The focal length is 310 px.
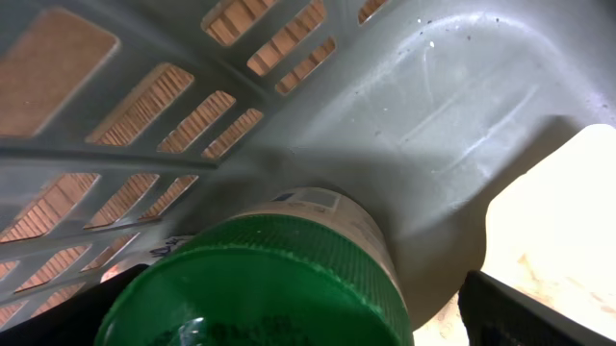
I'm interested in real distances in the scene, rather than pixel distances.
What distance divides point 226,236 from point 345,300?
0.083ft

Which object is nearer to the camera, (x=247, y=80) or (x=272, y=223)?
(x=272, y=223)

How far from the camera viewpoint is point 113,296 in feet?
0.243

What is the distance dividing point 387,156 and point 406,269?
0.160 feet

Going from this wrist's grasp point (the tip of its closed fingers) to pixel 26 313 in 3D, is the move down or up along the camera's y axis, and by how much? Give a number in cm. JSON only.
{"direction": "down", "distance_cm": 2.2}

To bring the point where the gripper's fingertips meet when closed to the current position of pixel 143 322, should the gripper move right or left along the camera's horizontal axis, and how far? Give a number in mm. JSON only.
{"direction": "left", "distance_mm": 30}

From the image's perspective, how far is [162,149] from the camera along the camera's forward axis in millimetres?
91

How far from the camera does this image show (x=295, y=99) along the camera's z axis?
12.3cm

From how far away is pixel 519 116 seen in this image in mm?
120

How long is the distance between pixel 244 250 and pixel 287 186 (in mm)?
81

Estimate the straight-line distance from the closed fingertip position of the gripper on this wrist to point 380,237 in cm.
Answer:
3.8

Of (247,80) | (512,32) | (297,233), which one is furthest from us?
(512,32)

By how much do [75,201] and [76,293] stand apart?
0.087 m

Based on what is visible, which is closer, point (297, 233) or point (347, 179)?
point (297, 233)

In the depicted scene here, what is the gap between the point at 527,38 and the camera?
116mm

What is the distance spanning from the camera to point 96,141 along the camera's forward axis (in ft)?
0.228

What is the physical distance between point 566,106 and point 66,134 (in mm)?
155

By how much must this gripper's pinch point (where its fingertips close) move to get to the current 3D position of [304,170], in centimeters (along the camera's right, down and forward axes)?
(-0.1, -3.5, 4.0)

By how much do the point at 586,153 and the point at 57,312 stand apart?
0.513 feet

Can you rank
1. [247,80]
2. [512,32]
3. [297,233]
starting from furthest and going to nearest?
[512,32], [247,80], [297,233]

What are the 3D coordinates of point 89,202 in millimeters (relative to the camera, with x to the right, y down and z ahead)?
(-62, 8, 87)

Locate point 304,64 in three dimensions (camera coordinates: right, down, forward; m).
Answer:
(-0.002, -0.037, 0.107)

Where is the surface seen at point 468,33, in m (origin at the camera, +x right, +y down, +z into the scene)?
(0.062, -0.055, 0.120)

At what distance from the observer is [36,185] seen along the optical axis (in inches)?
2.64

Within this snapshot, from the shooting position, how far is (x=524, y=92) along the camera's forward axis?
118mm

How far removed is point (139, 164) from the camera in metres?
0.089

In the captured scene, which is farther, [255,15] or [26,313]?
[26,313]
